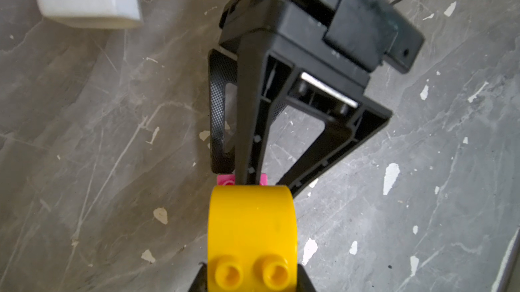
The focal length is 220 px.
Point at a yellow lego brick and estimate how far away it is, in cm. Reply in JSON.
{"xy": [252, 233], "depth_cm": 7.9}
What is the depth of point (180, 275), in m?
0.169
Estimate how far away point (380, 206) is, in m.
0.188
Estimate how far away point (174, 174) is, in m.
0.173
